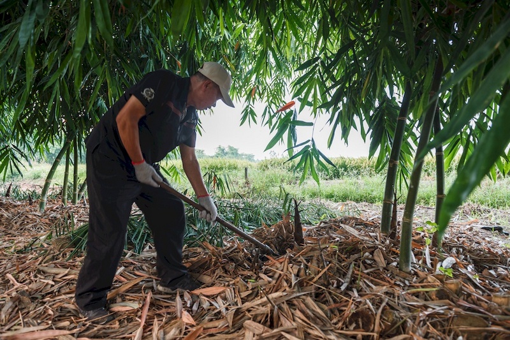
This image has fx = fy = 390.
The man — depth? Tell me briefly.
The man appears at a camera distance of 189 cm.
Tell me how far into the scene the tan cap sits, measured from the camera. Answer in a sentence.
The photo places the tan cap at a depth of 192 cm.
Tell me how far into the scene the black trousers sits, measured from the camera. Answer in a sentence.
The black trousers lie at roughly 180 cm from the camera.
